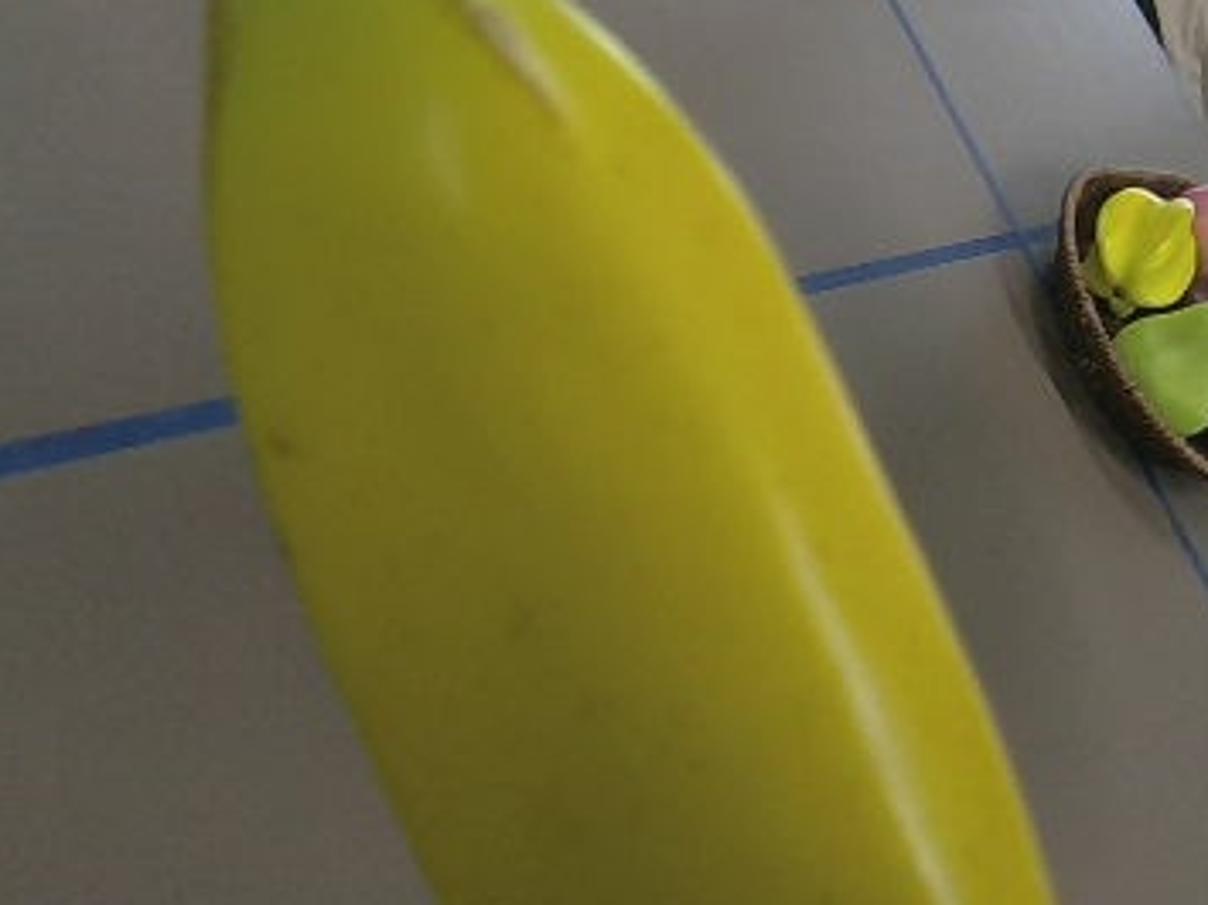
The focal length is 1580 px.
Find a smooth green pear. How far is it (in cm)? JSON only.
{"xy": [1178, 356], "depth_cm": 90.2}
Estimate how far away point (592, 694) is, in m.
0.111
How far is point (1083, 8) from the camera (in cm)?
111.0
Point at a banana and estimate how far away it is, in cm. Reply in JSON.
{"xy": [660, 691], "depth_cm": 11.1}
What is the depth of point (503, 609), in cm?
11.2
